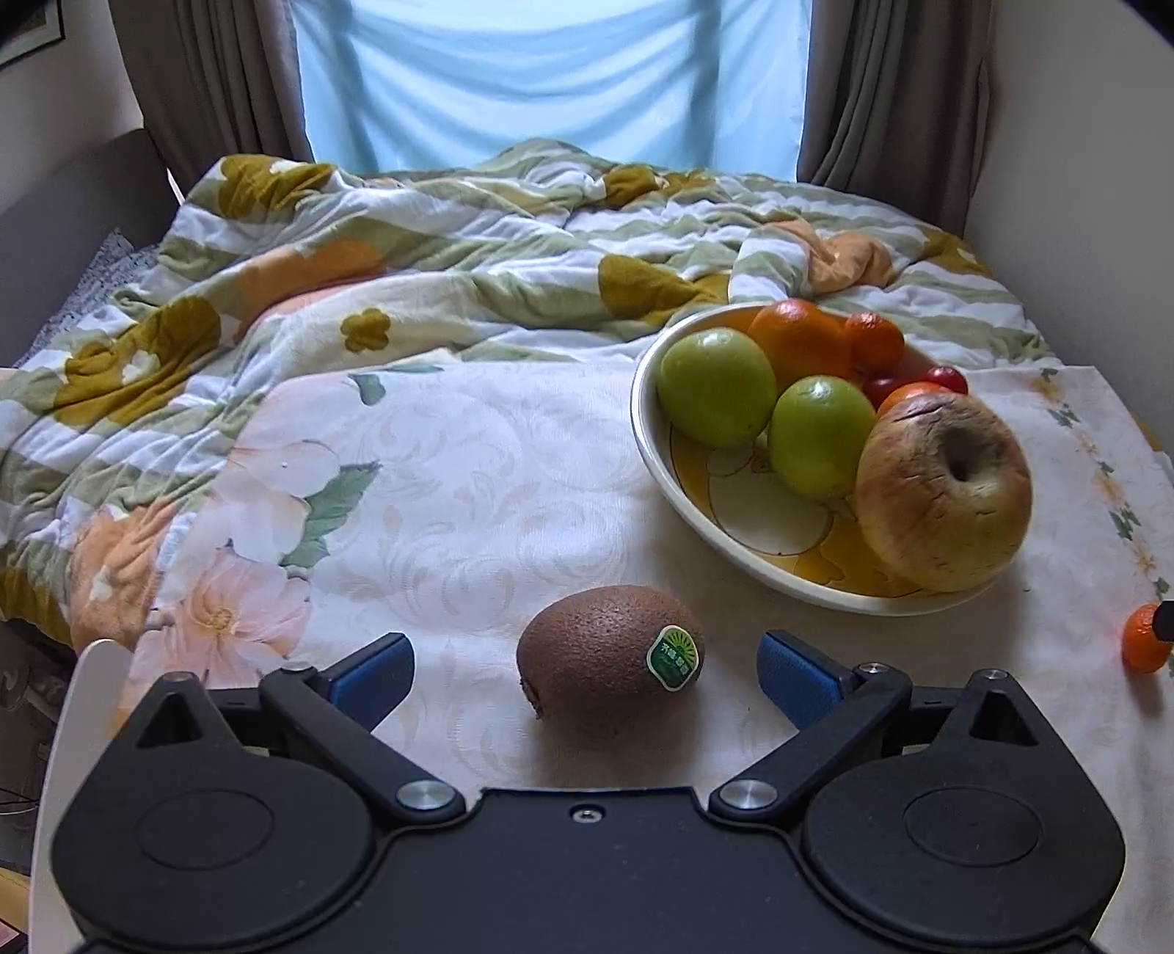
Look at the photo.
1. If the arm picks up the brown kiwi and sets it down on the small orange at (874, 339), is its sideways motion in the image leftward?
no
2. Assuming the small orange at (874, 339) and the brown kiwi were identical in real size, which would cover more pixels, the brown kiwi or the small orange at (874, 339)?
the brown kiwi
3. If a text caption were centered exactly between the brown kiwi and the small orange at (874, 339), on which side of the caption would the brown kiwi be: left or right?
left
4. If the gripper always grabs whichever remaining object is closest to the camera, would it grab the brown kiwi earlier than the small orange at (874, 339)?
yes
